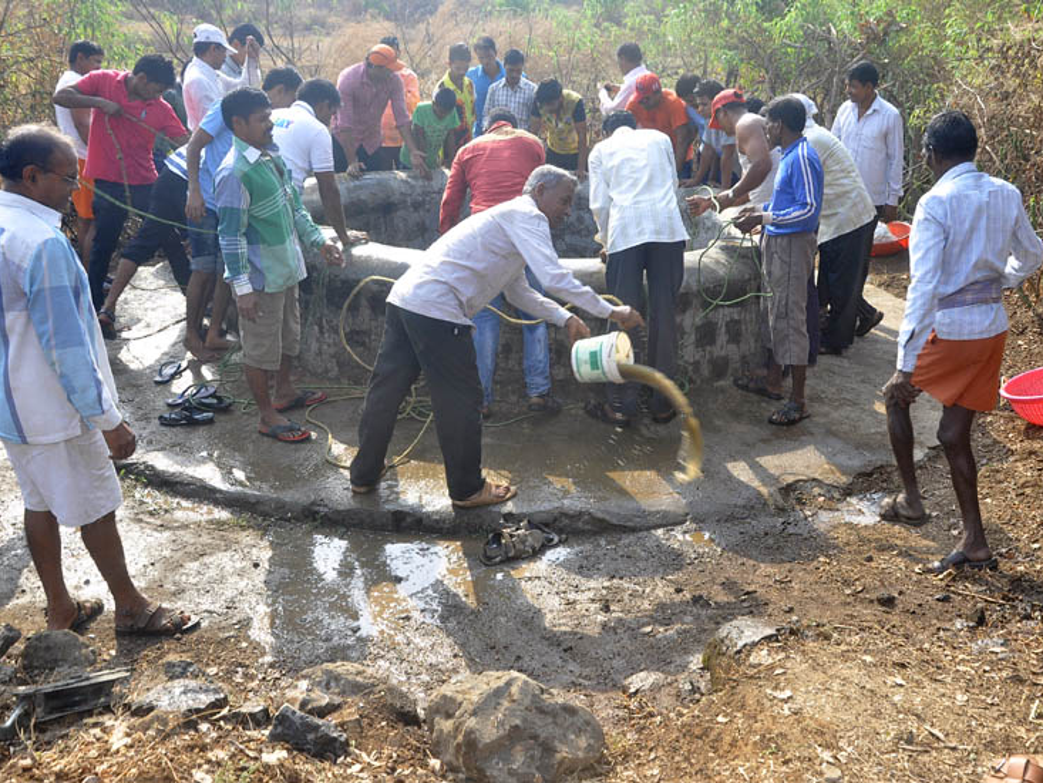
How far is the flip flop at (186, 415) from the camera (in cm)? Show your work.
Edges: (157, 418), (215, 414)
Physical span ~ 32.5 cm
Span in the image = sqrt((215 - 157)**2 + (418 - 414)**2) = 58 px
Focal length ~ 970 px
Depth = focal length * physical span / span in the image = 970 * 32.5 / 58 = 543.5 cm
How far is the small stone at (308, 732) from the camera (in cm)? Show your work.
Edges: (272, 717), (349, 748)
Physical span ~ 24.1 cm
Span in the image = sqrt((349 - 272)**2 + (748 - 717)**2) = 83 px
Depth = focal length * physical span / span in the image = 970 * 24.1 / 83 = 281.7 cm
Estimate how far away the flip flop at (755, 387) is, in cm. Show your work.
Edges: (734, 380), (783, 396)
Physical span ~ 32.2 cm
Span in the image = sqrt((783 - 734)**2 + (396 - 380)**2) = 52 px
Depth = focal length * physical span / span in the image = 970 * 32.2 / 52 = 600.7 cm
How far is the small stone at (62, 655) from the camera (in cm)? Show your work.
Edges: (18, 665), (95, 650)
Physical span ~ 26.6 cm
Span in the image = sqrt((95 - 18)**2 + (665 - 650)**2) = 78 px
Depth = focal length * physical span / span in the image = 970 * 26.6 / 78 = 330.8 cm
